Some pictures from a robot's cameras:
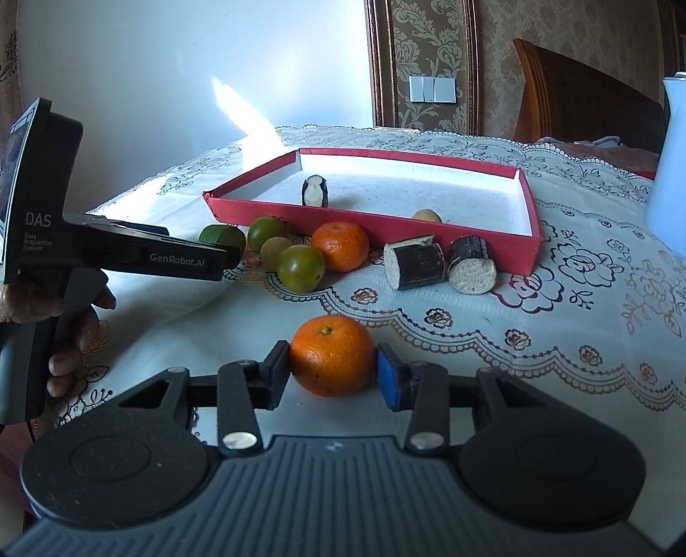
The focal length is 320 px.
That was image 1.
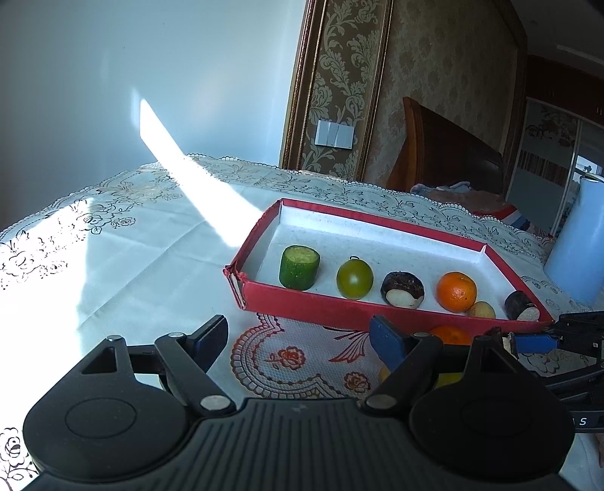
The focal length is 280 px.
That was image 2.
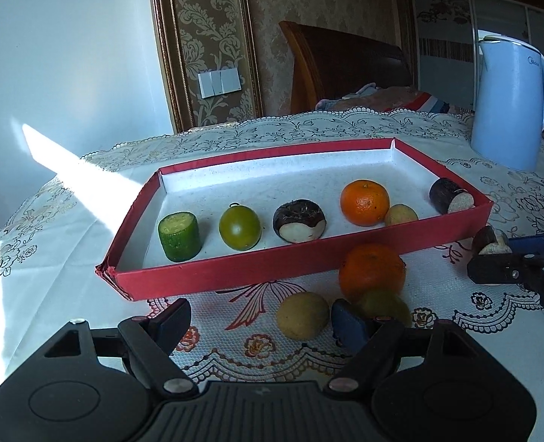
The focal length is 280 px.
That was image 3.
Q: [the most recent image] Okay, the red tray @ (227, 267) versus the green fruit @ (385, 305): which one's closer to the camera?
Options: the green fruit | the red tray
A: the green fruit
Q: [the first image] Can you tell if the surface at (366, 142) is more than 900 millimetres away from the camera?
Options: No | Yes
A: No
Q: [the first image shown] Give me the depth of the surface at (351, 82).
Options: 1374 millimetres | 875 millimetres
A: 875 millimetres
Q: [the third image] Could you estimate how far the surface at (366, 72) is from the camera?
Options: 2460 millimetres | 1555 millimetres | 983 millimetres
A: 1555 millimetres
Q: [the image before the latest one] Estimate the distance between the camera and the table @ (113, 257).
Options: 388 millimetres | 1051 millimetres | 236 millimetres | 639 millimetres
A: 236 millimetres
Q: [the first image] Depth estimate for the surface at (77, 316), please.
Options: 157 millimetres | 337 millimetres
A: 157 millimetres
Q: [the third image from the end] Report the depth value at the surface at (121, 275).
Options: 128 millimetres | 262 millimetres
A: 262 millimetres
